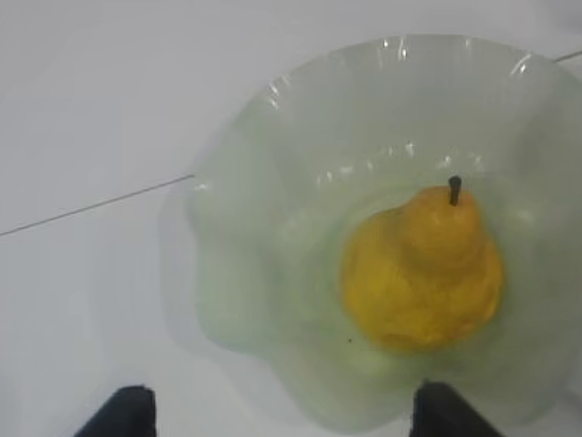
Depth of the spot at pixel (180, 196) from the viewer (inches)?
17.5 in
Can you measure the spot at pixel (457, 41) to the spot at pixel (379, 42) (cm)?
4.1 cm
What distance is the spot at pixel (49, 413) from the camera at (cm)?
38.0 cm
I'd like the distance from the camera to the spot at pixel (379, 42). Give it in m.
0.409 m
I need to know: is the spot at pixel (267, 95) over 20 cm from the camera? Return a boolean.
true
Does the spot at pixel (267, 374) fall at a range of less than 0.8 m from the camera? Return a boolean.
true
